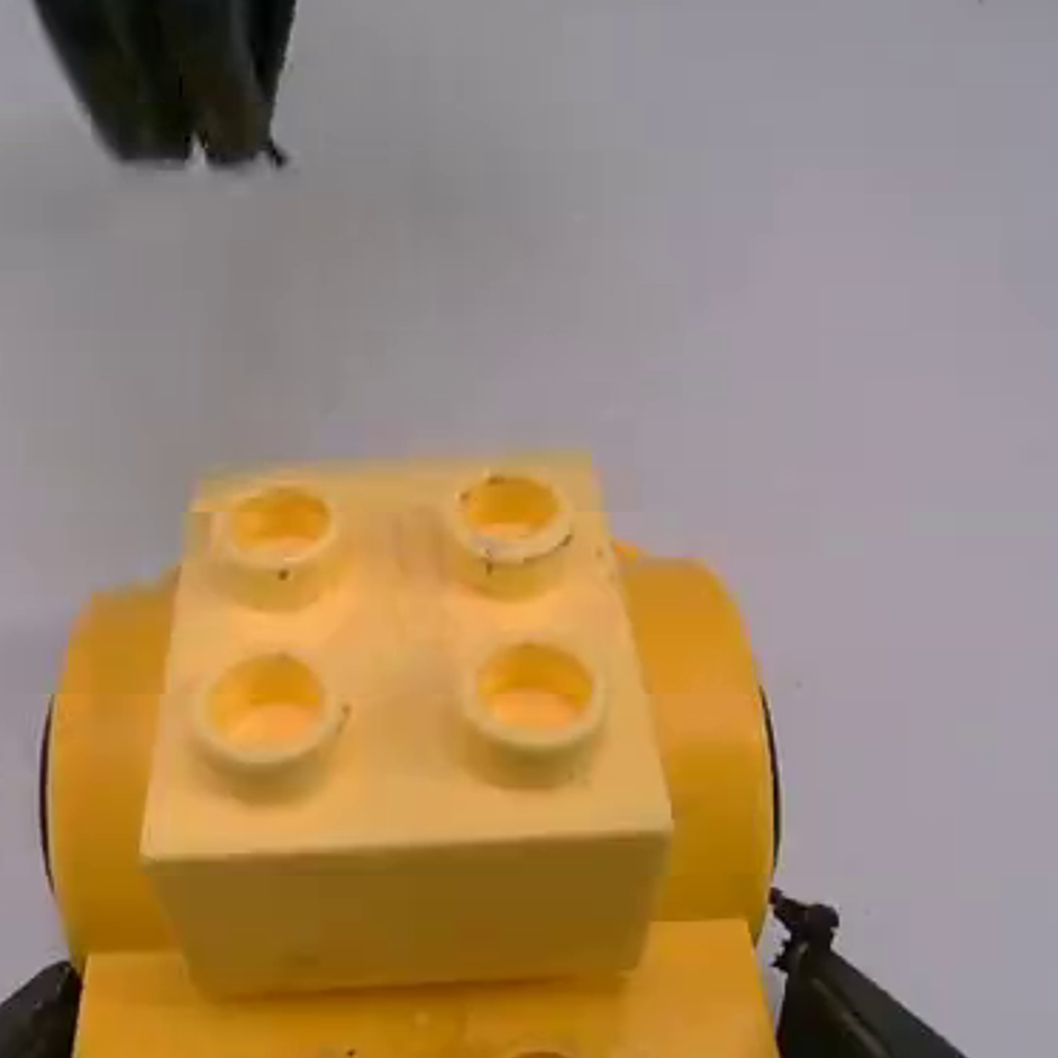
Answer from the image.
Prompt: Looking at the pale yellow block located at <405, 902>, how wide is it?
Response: My estimate is 31 millimetres.

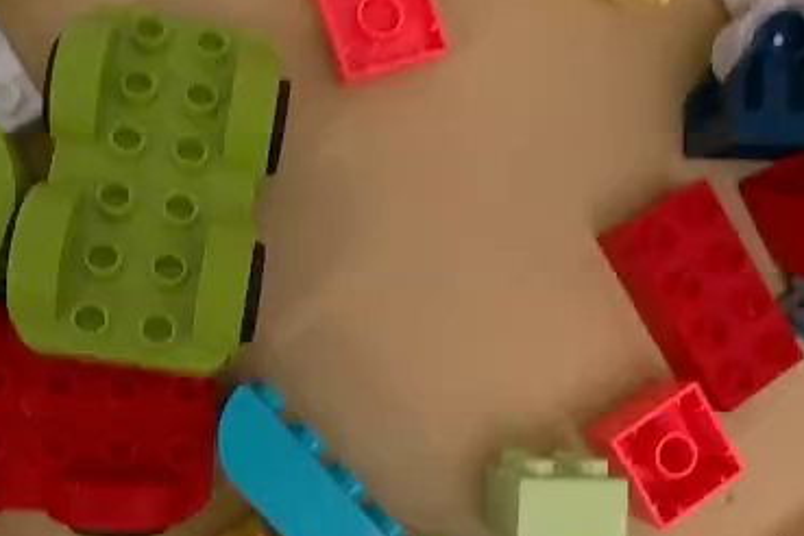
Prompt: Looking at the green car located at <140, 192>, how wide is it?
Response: My estimate is 50 millimetres.

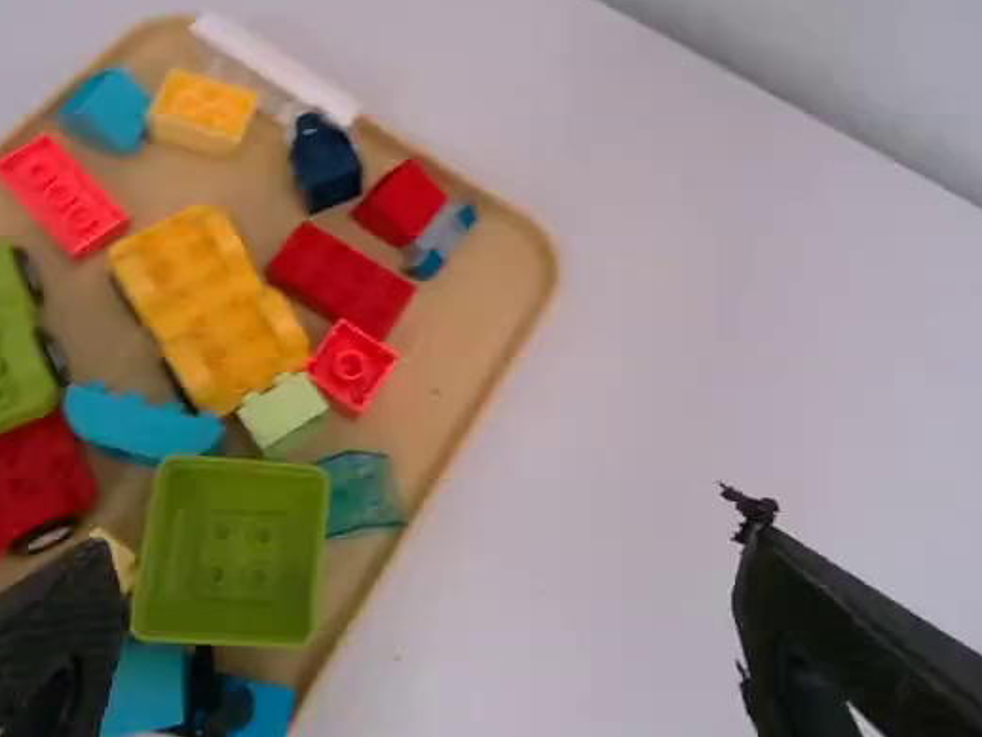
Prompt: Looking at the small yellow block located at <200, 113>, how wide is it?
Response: My estimate is 50 millimetres.

